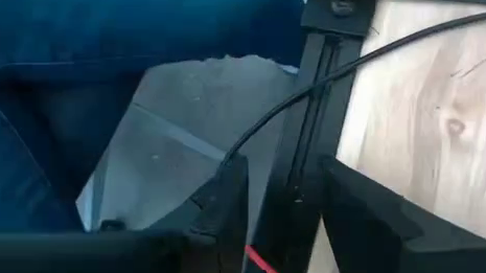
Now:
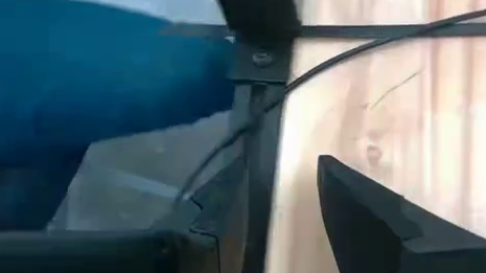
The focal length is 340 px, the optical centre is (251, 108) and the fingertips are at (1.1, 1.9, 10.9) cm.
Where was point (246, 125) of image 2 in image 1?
[309, 89]
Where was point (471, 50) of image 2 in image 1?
out of view
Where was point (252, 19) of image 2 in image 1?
out of view
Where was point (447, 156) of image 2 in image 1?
out of view
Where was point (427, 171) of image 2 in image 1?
out of view
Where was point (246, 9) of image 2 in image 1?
out of view
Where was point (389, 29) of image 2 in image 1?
out of view
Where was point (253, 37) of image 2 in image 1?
out of view
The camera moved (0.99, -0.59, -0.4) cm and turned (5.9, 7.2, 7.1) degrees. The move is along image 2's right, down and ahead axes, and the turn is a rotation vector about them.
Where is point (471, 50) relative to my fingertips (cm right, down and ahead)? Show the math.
Match in image 1: out of view, so can't triangulate
Depth ≈ 12.5 cm
Right of the camera = (x - centre x) * depth / focal length = (471 - 251) * 12.5 / 340 = 8.1 cm
Down from the camera = (y - centre y) * depth / focal length = (50 - 108) * 12.5 / 340 = -2.1 cm
From the fingertips = (right, down, depth) - fingertips = (8.1, -2.1, 12.5) - (1.1, 1.9, 10.9) = (7.0, -4.0, 1.6) cm
If I closed now, would that point be between the fingertips? no
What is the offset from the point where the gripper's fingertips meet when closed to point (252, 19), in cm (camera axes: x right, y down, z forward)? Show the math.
Match in image 1: out of view, so can't triangulate
Depth ≈ 12.1 cm
Right of the camera = (x - centre x) * depth / focal length = (252 - 251) * 12.1 / 340 = 0.0 cm
Down from the camera = (y - centre y) * depth / focal length = (19 - 108) * 12.1 / 340 = -3.2 cm
From the fingertips = (right, down, depth) - fingertips = (0.0, -3.2, 12.1) - (1.1, 1.9, 10.9) = (-1.1, -5.1, 1.2) cm
If I closed now, would that point be between the fingertips? no
